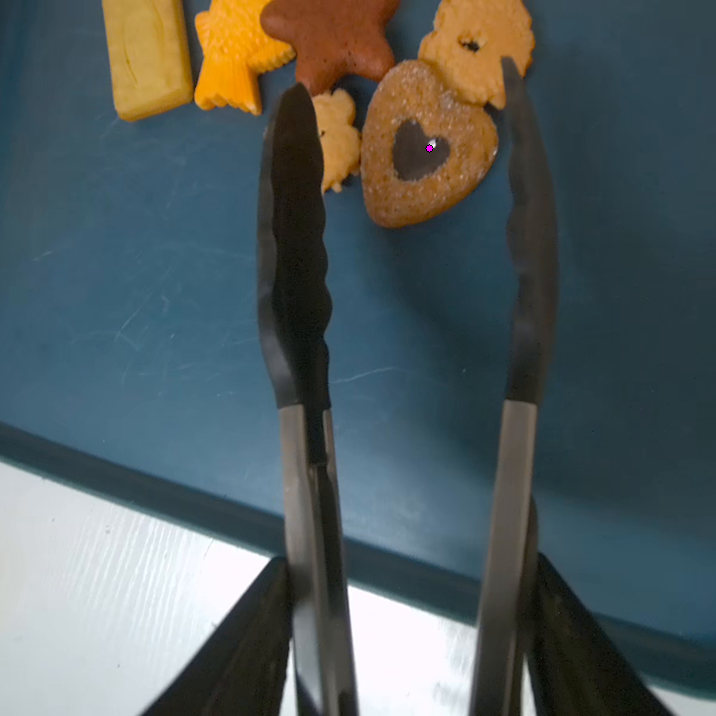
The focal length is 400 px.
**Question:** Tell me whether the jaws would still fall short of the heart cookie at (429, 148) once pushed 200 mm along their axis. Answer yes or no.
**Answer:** No.

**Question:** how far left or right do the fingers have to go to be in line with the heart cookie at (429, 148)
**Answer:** Right: 9 mm.

